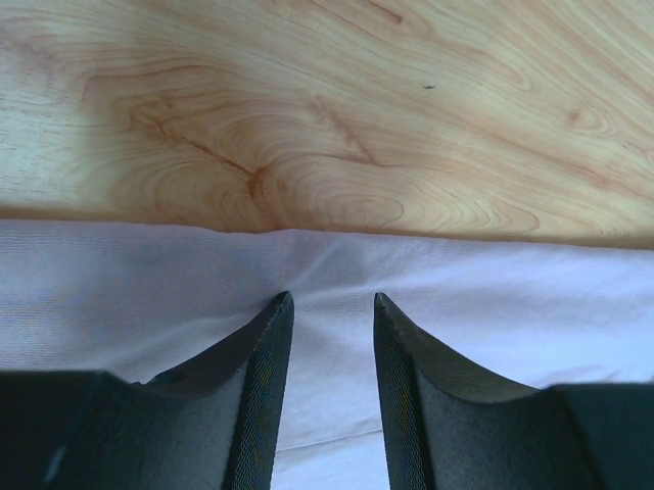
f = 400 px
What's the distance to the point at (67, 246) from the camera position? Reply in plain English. It's 10.7 cm away.
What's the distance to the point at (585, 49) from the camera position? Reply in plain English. It's 15.6 cm away.
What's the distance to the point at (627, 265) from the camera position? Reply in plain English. It's 25.6 cm away.
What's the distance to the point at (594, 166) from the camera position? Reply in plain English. It's 19.6 cm away.
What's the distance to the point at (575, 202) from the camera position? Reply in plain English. It's 20.4 cm away.
